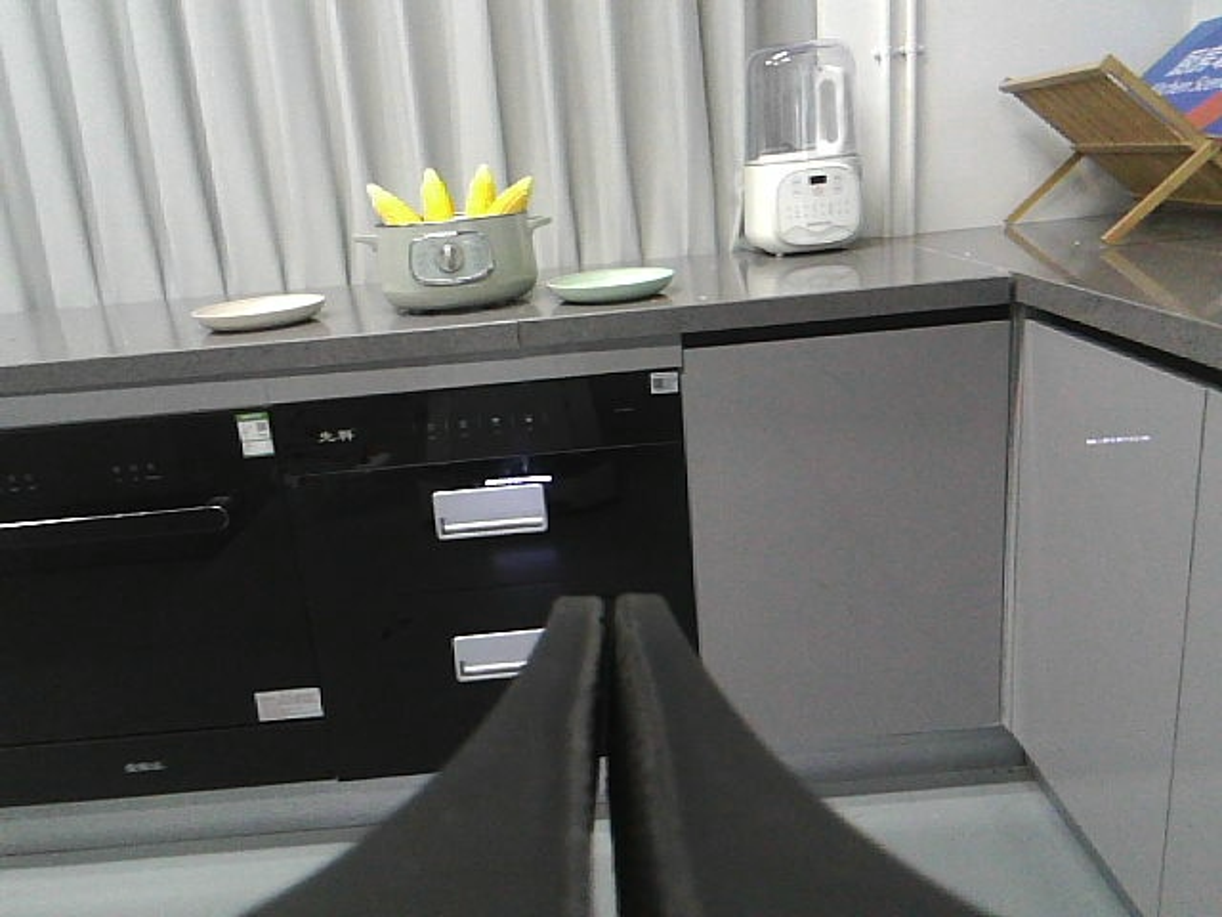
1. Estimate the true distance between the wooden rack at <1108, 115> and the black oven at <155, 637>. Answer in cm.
168.4
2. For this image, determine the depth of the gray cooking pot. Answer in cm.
143.7
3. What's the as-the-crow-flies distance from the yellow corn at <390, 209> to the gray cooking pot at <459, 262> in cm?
19.2
